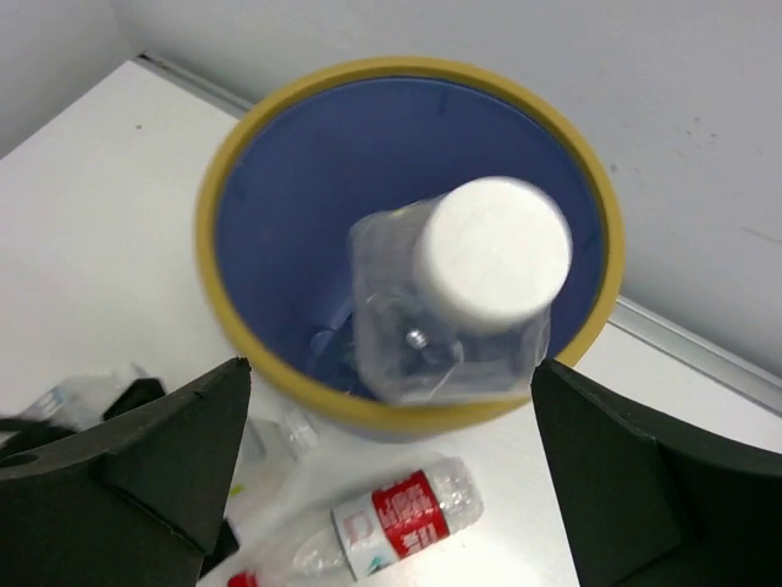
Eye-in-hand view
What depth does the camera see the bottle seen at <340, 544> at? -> 15.8 inches
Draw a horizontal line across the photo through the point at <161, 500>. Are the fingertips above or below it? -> above
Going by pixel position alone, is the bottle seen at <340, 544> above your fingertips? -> no
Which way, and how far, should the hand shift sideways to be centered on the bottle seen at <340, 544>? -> 1.9 inches to the left
